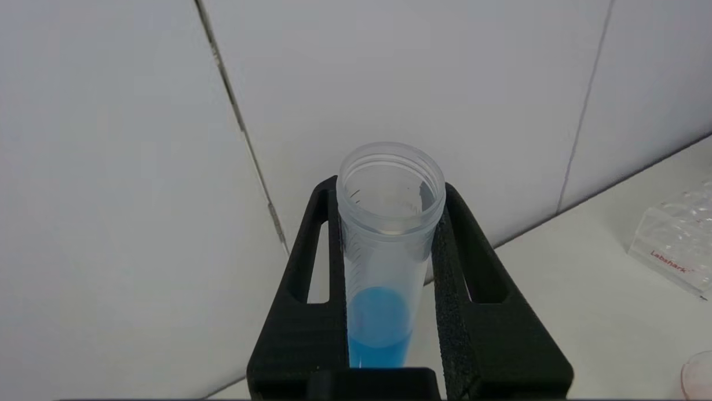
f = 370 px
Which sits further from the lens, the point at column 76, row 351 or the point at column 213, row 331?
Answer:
The point at column 213, row 331.
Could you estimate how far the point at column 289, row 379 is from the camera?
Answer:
Approximately 2.6 inches.
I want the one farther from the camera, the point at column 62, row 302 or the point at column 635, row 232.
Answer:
The point at column 635, row 232.
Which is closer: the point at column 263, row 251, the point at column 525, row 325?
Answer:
The point at column 525, row 325.
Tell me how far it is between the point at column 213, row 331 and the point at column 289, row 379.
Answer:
Approximately 13.7 inches.
